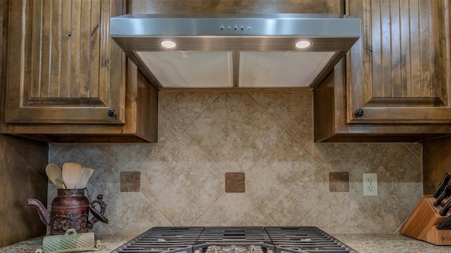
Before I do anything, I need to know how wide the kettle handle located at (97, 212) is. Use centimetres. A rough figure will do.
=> ~9 cm
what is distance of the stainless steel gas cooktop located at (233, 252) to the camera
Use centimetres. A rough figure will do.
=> ~121 cm
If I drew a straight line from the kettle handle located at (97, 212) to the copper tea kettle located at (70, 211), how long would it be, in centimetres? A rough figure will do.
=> ~13 cm
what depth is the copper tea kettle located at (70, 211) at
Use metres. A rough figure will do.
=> ~1.43 m
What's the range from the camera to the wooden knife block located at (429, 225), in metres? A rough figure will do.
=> ~1.47 m
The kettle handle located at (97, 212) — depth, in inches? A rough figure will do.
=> ~60 in
